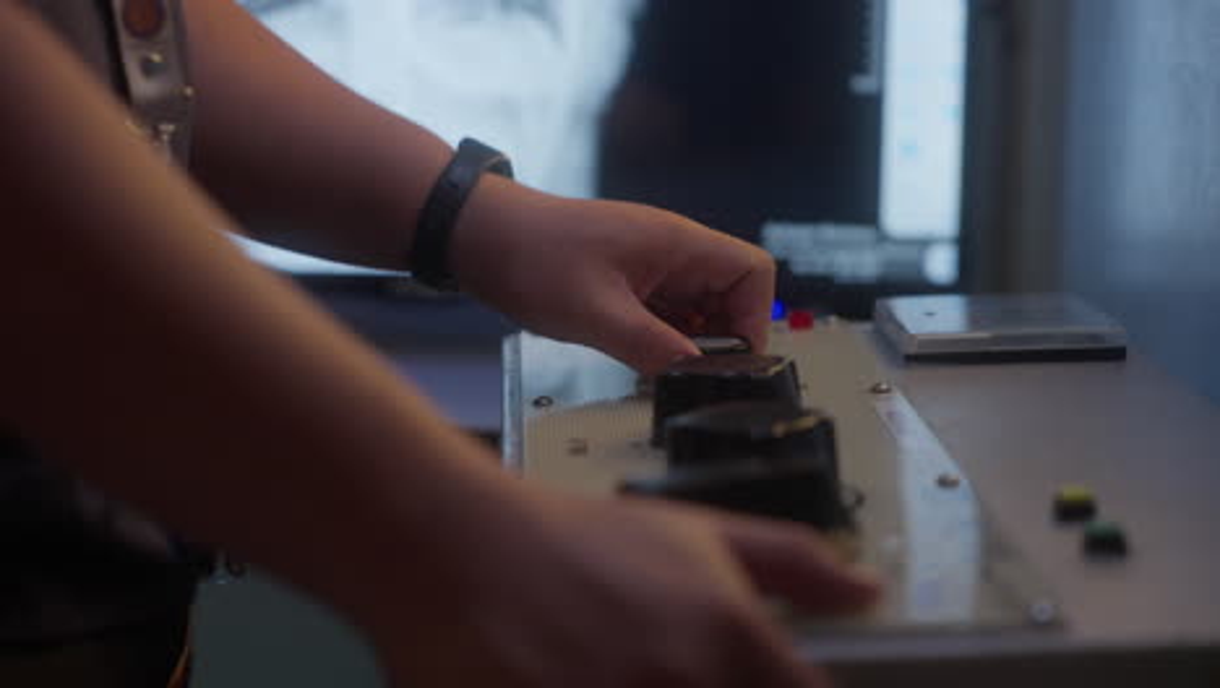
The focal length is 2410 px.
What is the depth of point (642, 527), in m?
0.643
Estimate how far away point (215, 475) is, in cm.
63.3
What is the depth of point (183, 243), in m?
0.637
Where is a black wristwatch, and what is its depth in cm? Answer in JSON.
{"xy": [449, 209], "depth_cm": 97.8}
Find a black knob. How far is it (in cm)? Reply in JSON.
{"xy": [754, 462], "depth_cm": 72.8}
